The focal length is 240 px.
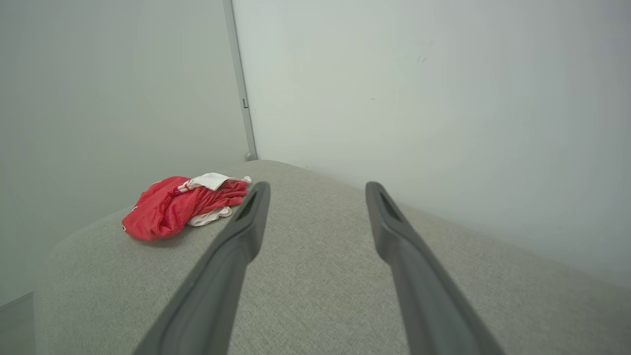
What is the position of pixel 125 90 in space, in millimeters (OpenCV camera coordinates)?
(-540, -241, 671)

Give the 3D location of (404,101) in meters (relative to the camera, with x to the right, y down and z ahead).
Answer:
(0.209, -0.169, 0.554)

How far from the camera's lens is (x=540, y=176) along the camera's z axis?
430mm

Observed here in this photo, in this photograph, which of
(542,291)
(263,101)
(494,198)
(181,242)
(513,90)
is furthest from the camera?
(263,101)

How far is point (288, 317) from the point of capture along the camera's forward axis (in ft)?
0.831

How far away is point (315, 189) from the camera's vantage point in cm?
51.9

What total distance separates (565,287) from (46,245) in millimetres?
1119

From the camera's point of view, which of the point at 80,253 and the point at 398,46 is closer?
the point at 80,253

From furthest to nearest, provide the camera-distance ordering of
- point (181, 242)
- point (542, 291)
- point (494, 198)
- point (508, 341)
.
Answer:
point (494, 198) → point (181, 242) → point (542, 291) → point (508, 341)

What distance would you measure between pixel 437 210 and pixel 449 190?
0.200 feet

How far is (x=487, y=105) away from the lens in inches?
17.81

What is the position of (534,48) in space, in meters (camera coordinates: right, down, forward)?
(0.368, -0.211, 0.382)

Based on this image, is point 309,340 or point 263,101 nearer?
point 309,340

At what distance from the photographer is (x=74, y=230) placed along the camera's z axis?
2.192ft

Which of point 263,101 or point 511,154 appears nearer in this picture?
point 511,154

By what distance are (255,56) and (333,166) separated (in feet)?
1.568

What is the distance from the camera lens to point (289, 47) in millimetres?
728

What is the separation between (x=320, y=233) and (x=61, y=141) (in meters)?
0.732

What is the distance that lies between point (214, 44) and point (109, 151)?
1.549 ft

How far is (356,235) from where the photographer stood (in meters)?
0.370

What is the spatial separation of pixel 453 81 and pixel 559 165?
0.242 m

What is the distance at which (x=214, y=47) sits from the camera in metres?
0.810

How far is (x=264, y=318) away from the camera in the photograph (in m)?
0.253
